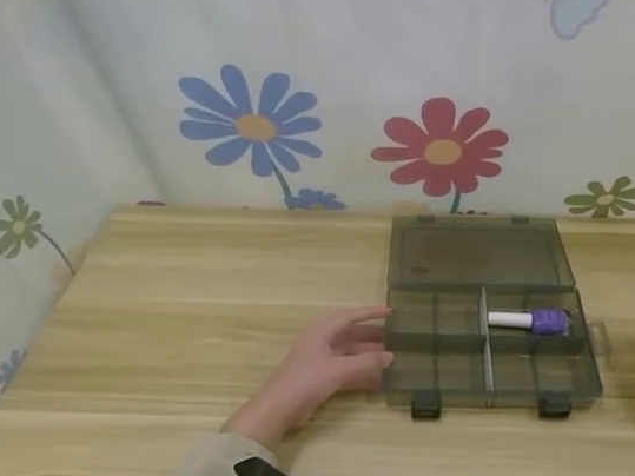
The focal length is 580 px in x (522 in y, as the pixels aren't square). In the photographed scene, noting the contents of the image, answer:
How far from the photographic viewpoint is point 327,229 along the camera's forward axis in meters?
0.732

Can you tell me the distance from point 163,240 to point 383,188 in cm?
27.9

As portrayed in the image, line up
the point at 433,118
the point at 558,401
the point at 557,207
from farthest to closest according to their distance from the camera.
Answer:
1. the point at 557,207
2. the point at 433,118
3. the point at 558,401

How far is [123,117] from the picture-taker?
26.56 inches

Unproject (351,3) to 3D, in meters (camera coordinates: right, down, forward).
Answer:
(0.030, -0.230, 0.509)

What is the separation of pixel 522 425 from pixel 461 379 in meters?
0.072

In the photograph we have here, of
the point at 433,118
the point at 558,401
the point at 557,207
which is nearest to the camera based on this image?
the point at 558,401

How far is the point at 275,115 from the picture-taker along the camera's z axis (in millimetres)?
630

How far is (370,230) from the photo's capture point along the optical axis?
0.718m

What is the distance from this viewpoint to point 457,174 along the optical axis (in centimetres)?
66.0

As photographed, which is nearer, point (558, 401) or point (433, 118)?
point (558, 401)

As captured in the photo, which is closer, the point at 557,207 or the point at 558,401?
the point at 558,401

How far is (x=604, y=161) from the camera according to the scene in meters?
0.610

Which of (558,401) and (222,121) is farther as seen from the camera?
(222,121)

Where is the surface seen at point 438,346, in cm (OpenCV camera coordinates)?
(12.4, 12.3, 58.2)

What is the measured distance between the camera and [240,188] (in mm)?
741

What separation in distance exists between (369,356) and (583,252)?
28.7 centimetres

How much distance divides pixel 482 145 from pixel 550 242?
0.151 meters

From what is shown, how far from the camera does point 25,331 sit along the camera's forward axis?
2.145 ft

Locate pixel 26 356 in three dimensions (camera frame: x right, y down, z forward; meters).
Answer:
(-0.291, 0.132, 0.641)

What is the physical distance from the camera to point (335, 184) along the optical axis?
705mm

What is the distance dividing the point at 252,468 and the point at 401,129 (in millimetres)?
388

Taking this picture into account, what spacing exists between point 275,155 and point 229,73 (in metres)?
0.122
